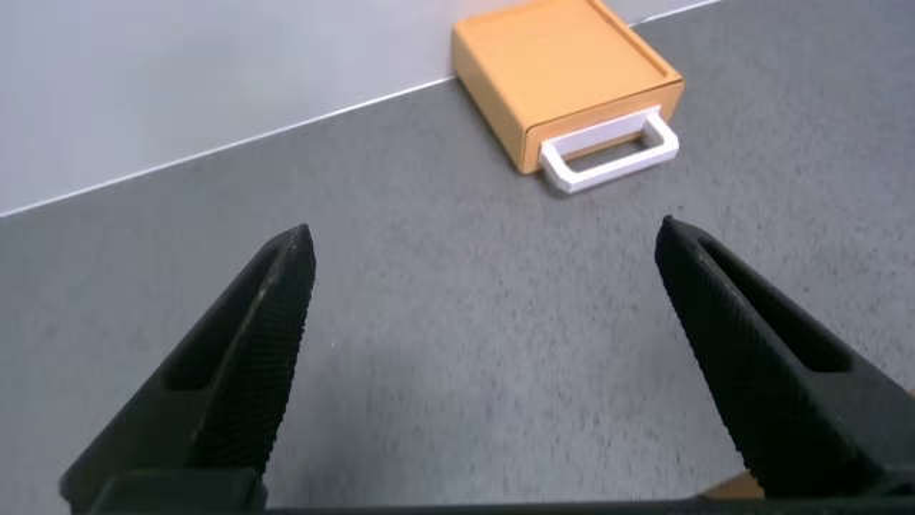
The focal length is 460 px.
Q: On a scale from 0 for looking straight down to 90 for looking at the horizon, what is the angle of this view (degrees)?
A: 32 deg
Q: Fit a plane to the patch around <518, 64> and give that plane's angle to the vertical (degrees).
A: 90 deg
